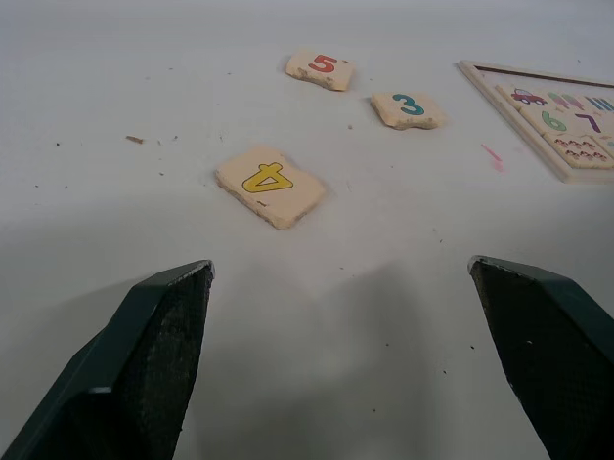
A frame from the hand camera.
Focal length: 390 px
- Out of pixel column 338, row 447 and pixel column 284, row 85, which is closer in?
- Pixel column 338, row 447.
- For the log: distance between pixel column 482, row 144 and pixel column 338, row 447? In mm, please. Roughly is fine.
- 177 millimeters.
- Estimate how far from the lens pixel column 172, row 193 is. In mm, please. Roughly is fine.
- 136 millimeters.
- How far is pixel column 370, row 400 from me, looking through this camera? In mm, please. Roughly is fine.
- 105 millimeters.
